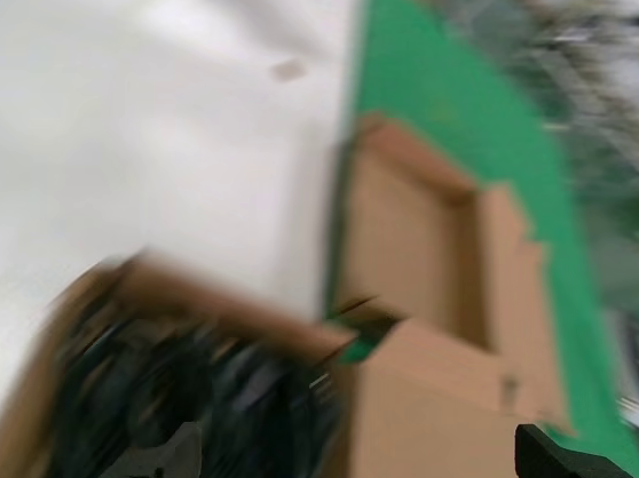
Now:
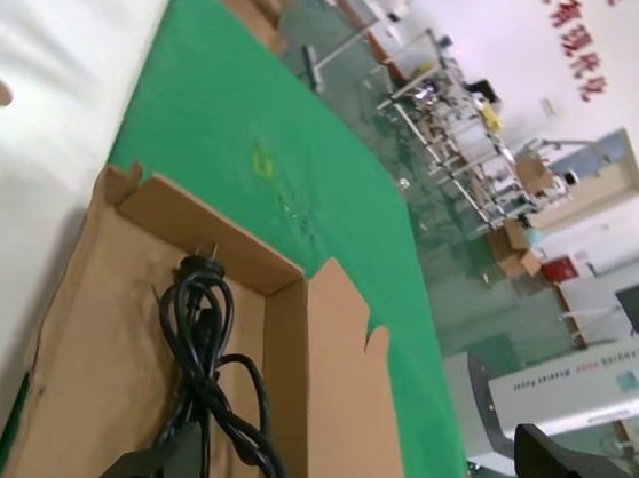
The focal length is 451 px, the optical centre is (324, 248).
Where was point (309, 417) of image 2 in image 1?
[492, 281]
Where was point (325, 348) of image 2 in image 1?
[499, 242]
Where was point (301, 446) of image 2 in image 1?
[488, 298]
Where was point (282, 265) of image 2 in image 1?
[466, 182]
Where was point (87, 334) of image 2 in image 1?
[357, 215]
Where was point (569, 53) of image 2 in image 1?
out of view
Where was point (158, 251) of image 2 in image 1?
[384, 170]
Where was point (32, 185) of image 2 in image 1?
[316, 128]
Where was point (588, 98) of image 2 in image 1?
out of view
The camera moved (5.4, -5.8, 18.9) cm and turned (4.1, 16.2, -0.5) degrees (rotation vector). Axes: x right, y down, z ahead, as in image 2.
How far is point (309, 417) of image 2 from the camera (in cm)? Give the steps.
In image 1: (492, 281)
Lens distortion: small
With the camera's turn undone = (492, 281) rotated by (-4.1, -16.2, 0.5) degrees = (358, 312)
Disparity in y = 312 - 417 = -105 px
Pixels from centre = 312 - 248 = 64 px
Depth = (focal length * move down - pixels from centre * move ahead) / disparity = (451 * (-5.8) - 64 * 18.9) / (-105) = (-2615.8 - 1209.6) / (-105) = -3825.4 / (-105) = 36.4 cm
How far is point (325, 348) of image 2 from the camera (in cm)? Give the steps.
In image 1: (499, 242)
Lens distortion: small
With the camera's turn undone = (499, 242) rotated by (-4.1, -16.2, 0.5) degrees = (364, 275)
Disparity in y = 275 - 348 = -73 px
Pixels from centre = 275 - 248 = 27 px
Depth = (focal length * move down - pixels from centre * move ahead) / disparity = (451 * (-5.8) - 27 * 18.9) / (-73) = (-2615.8 - 510.3) / (-73) = -3126.1 / (-73) = 42.8 cm
